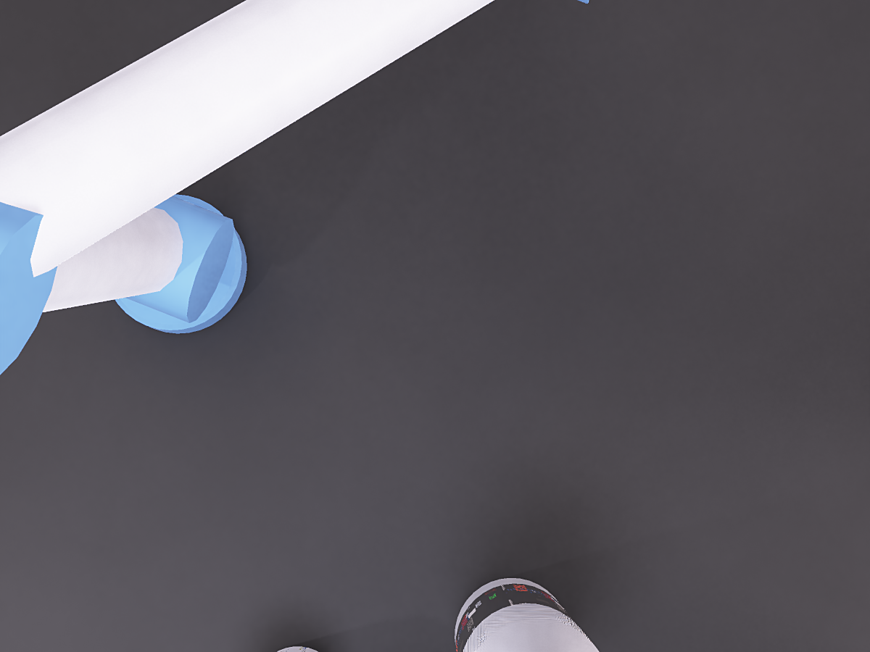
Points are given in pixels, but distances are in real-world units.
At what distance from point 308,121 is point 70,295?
1.238 ft

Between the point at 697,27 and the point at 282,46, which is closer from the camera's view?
the point at 282,46

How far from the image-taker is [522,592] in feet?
2.790

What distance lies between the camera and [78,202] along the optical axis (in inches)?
21.10

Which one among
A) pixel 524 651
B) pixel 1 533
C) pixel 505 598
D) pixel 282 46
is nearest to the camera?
pixel 282 46

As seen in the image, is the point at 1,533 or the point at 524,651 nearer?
the point at 524,651

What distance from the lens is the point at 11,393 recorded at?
3.149ft

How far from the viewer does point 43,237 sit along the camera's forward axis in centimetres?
53.2

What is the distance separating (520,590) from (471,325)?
21.4cm

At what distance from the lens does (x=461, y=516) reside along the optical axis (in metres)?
0.952

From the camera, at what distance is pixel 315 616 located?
37.17 inches

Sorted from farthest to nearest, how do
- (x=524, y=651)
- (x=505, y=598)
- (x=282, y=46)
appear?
(x=505, y=598)
(x=524, y=651)
(x=282, y=46)

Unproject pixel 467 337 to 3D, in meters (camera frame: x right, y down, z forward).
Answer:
(0.026, 0.009, 0.966)

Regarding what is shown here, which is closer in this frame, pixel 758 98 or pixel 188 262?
pixel 188 262

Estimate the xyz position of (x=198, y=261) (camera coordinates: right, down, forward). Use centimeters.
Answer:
(-16.1, -4.4, 83.8)

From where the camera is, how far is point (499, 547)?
0.950 m

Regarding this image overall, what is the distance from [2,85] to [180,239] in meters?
0.264

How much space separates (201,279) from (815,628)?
1.750 ft

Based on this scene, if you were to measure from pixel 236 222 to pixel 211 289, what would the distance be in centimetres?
9.2

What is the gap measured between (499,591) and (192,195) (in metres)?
0.391

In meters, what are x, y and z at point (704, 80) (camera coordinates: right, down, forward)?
(0.216, -0.197, 0.987)

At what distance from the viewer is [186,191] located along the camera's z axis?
97.6cm

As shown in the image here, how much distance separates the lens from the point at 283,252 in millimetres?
972
